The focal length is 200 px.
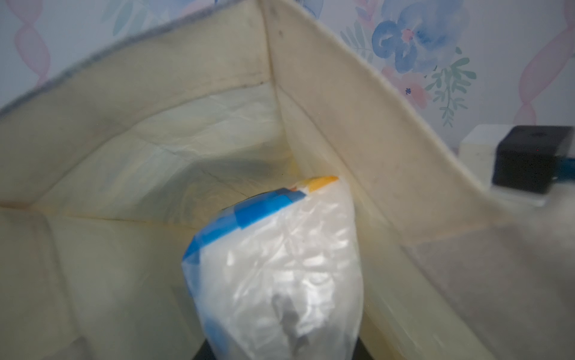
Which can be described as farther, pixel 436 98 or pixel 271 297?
pixel 436 98

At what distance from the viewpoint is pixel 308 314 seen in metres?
0.062

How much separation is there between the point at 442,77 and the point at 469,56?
4.6 cm

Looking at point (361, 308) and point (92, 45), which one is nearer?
point (361, 308)

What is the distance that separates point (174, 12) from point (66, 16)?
0.141 meters

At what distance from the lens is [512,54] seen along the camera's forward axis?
0.301m

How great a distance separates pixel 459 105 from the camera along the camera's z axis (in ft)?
1.257

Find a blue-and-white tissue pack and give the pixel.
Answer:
(280, 265)

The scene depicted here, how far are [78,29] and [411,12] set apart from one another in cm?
50.9

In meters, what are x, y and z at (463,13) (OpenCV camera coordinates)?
(0.278, -0.245, 0.310)

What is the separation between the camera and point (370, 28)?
412mm

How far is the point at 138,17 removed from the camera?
0.303 m

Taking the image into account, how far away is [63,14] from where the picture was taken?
249mm

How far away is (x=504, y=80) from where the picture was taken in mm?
323

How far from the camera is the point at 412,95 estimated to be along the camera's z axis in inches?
16.97

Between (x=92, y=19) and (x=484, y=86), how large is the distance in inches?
23.84

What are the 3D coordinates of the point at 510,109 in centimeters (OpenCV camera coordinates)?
(38.1, -11.6, 33.7)

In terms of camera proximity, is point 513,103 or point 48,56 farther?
point 513,103
